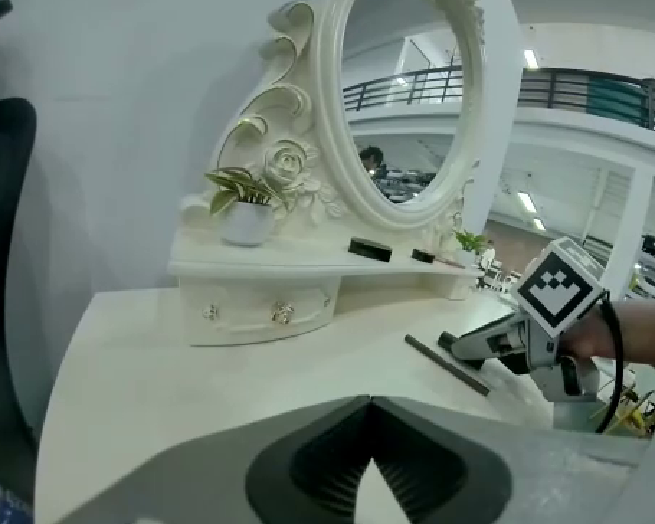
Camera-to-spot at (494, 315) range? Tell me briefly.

Somewhere near 0.461 metres.

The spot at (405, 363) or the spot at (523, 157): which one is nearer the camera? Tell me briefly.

Looks like the spot at (405, 363).

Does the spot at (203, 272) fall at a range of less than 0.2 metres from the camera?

Yes

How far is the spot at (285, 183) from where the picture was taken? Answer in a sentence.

It's 0.285 metres away.

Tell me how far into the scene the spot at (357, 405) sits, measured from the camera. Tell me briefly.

0.087 metres or so.

